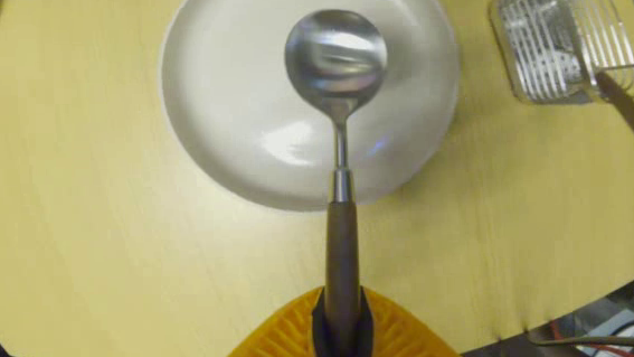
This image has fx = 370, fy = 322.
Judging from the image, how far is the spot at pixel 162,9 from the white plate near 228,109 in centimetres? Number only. 11.3
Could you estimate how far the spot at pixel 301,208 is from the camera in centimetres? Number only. 23.8
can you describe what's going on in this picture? a gripper is holding a spoon by its dark handle, with the bowl of the spoon over a pale round plate. the plate sits on a light yellowish table, and there's a slotted metal holder in the top right corner. some clutter is visible past the table edge at the bottom right.
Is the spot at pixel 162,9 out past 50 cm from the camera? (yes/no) no
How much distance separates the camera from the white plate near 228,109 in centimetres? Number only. 24.6
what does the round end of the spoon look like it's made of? shiny metal
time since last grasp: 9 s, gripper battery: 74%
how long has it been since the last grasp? 9 seconds
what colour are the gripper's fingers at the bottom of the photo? they're a bright yellowish orange.
